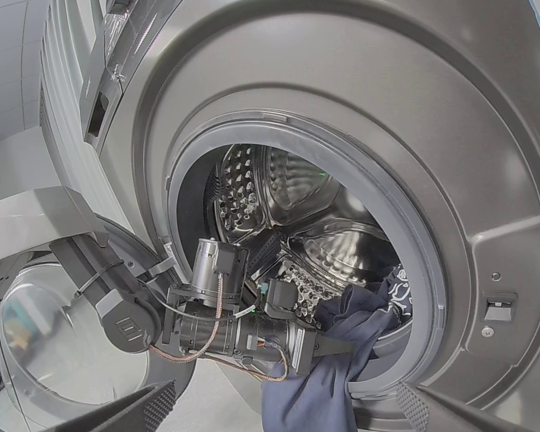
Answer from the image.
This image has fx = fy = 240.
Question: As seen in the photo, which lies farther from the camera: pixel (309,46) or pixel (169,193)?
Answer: Probably pixel (169,193).

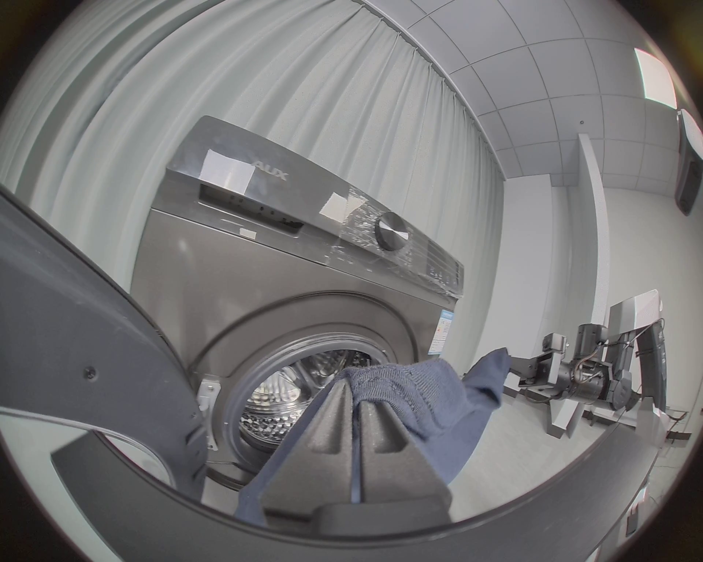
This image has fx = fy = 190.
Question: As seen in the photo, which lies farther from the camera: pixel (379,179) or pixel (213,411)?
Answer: Probably pixel (379,179).

